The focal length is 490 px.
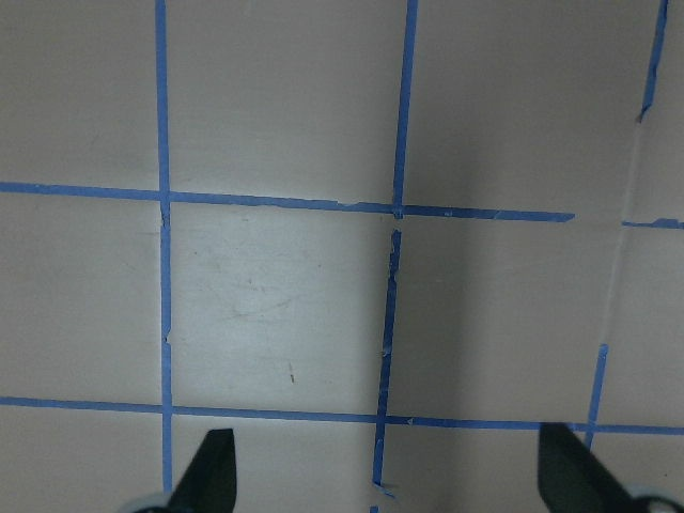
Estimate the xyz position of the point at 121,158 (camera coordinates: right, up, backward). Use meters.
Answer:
(-0.228, 0.098, -0.500)

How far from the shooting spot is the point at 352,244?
521mm

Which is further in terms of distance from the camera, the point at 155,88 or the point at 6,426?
the point at 6,426

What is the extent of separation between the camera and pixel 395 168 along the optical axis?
0.506m

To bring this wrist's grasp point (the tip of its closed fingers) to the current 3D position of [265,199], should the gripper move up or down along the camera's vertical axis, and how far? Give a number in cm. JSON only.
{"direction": "up", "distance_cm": 11.6}

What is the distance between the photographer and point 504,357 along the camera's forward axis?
1.803 ft

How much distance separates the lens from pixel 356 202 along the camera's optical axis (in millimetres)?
512

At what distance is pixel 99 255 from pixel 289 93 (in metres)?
0.261

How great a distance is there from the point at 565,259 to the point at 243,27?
0.405 metres

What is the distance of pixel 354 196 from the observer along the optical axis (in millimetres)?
511

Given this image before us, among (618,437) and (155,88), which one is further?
(618,437)

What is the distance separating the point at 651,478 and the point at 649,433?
0.060m

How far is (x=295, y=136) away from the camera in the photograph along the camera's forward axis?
49.8 cm

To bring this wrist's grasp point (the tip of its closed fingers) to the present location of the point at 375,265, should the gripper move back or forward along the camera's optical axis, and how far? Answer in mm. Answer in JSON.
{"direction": "forward", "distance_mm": 366}

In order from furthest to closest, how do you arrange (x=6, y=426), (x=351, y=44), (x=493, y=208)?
(x=6, y=426), (x=493, y=208), (x=351, y=44)

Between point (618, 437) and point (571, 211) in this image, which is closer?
point (571, 211)

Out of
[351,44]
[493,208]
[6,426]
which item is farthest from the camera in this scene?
[6,426]

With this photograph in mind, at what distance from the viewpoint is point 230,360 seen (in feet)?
1.790

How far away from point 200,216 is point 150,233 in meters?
0.056

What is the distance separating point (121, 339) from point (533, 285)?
1.481 ft

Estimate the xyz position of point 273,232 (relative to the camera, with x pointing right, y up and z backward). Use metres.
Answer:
(-0.077, 0.024, -0.518)

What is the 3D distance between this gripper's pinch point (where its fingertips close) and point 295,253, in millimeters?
373

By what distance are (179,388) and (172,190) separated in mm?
220

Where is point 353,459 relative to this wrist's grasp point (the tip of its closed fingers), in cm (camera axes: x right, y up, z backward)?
(-0.4, -17.7, -41.2)

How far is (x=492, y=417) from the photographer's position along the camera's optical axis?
1.851 ft

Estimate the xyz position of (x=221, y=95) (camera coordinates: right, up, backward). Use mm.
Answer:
(-124, 158, -489)

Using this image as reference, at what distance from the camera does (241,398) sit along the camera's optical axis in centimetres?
55.5
